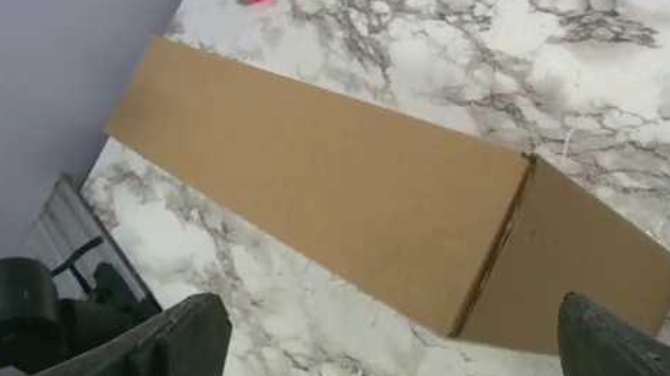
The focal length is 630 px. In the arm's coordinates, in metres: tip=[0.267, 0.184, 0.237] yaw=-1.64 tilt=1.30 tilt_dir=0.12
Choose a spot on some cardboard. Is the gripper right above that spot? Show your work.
Cardboard: at (445, 221)
Going straight down, the gripper lands at: (480, 333)
Gap right in the picture ≈ -0.007 m
Gap up in the picture ≈ 0.036 m
Picture right, in the arm's axes = (cos(yaw), sin(yaw)) = (cos(-1.64), sin(-1.64)) = (-0.069, -0.998)
Picture up, in the arm's axes = (-sin(yaw), cos(yaw)) = (0.998, -0.069)
Move = gap right × picture right + gap up × picture up = -0.007 × (-0.069, -0.998) + 0.036 × (0.998, -0.069) = (0.036, 0.005) m
New position = tip + move = (0.267, 0.184) + (0.036, 0.005) = (0.303, 0.189) m
Distance to move = √(0.036² + 0.005²) = 0.036 m
Lined up (within 0.02 m)? 0.036 ≥ 0.02, so no
